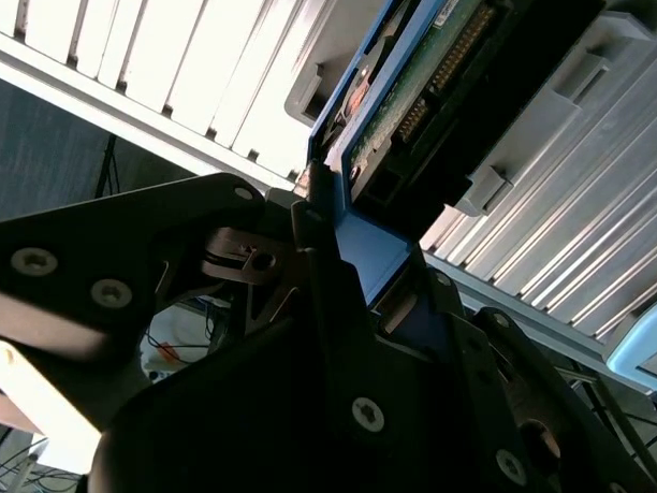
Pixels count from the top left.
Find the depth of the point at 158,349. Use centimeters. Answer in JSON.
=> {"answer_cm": 145}
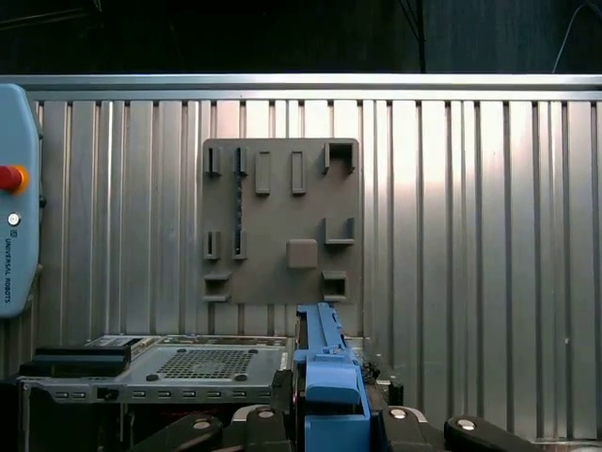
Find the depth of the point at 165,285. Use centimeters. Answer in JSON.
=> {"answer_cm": 50}
